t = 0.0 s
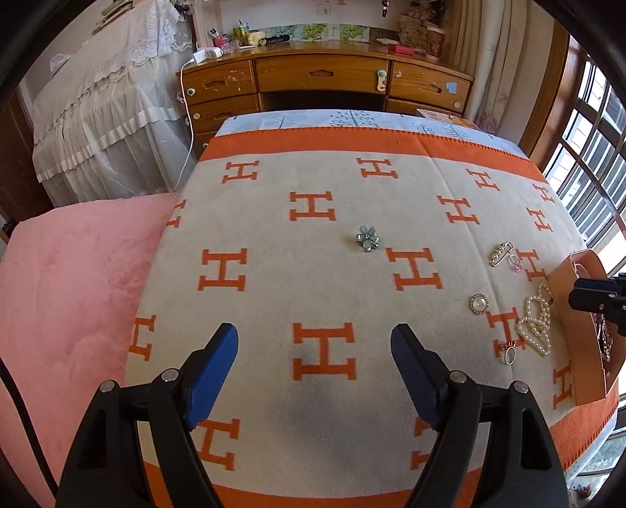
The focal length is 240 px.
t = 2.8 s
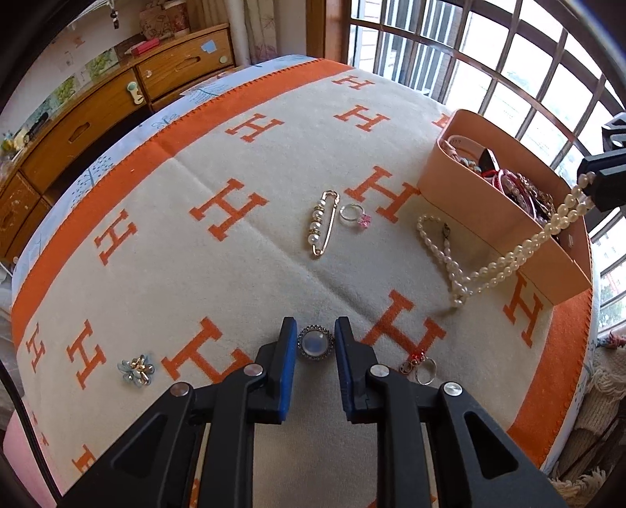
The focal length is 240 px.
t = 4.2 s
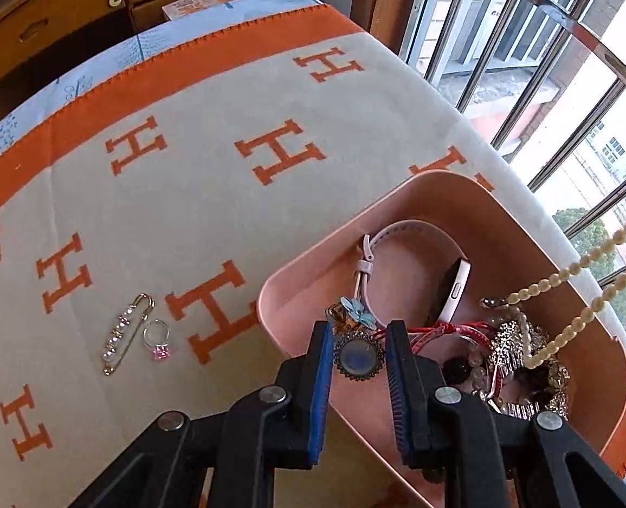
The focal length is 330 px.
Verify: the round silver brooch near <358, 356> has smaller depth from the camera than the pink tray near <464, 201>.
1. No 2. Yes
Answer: 2. Yes
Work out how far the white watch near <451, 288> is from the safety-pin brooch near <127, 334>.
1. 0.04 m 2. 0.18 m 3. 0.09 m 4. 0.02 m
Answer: 2. 0.18 m
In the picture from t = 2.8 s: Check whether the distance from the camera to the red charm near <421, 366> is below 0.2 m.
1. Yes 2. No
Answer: 1. Yes
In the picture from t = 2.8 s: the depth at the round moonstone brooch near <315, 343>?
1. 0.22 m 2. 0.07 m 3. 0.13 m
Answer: 3. 0.13 m
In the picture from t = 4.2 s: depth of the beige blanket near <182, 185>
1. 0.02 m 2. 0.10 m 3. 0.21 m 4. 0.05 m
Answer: 3. 0.21 m
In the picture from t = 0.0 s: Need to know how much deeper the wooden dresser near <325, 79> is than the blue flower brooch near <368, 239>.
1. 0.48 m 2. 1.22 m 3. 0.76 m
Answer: 1. 0.48 m
